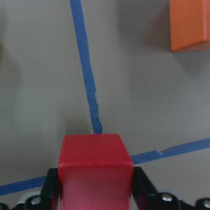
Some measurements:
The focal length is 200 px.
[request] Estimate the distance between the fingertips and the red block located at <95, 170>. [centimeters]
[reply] 3.1 centimeters away.
